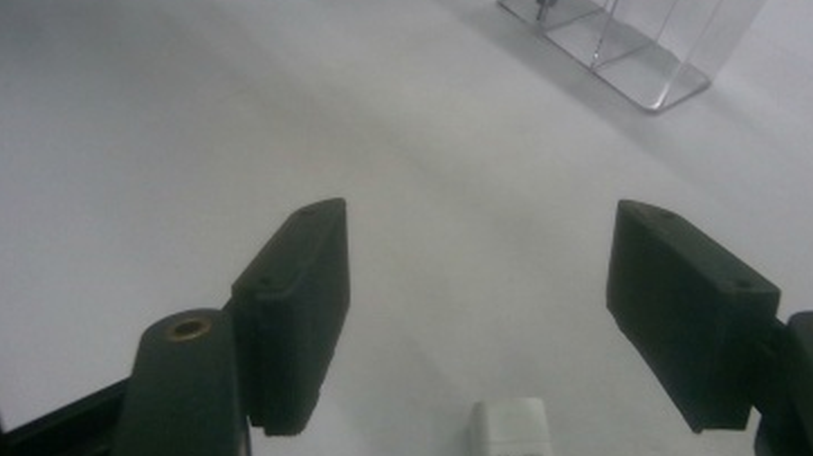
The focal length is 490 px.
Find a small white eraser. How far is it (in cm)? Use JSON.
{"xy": [510, 439], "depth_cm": 12.8}
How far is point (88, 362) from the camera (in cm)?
15.3
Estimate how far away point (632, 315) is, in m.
0.09
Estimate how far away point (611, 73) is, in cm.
25.4
